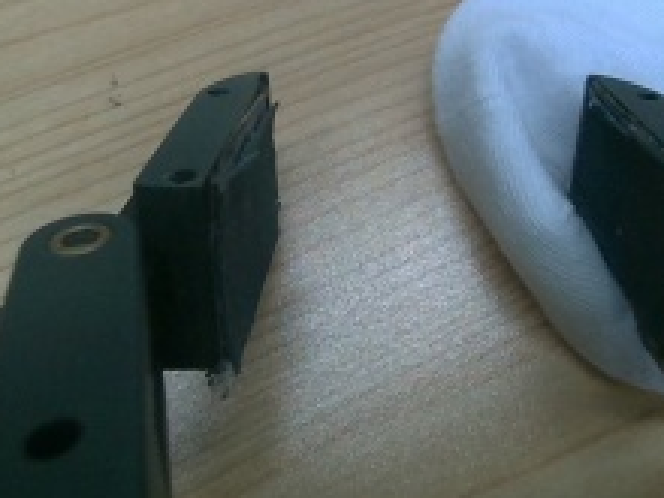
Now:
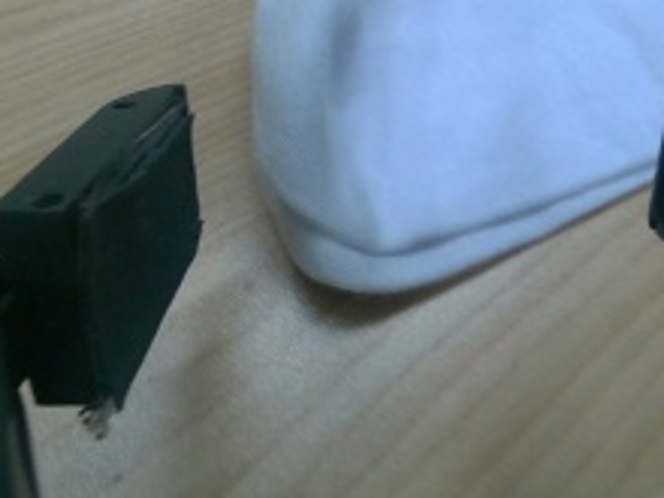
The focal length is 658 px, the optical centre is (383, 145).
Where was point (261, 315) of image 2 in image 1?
out of view
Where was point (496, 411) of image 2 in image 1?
out of view
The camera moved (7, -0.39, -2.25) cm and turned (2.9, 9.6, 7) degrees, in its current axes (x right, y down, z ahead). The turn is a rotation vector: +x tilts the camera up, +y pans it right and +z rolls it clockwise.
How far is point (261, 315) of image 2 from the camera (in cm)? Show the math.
Match in image 1: out of view, so can't triangulate
Estimated depth ≈ 13.1 cm
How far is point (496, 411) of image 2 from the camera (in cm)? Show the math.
Match in image 1: out of view, so can't triangulate
Estimated depth ≈ 12.7 cm
